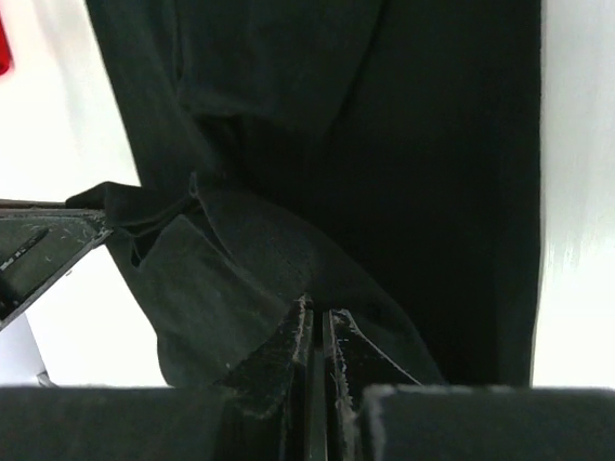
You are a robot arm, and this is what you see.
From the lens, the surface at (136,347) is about forty-six centimetres away.
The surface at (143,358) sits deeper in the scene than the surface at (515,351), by twenty-seven centimetres.
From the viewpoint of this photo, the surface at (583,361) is seventeen centimetres away.
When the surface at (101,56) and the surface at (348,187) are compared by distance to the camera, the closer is the surface at (348,187).
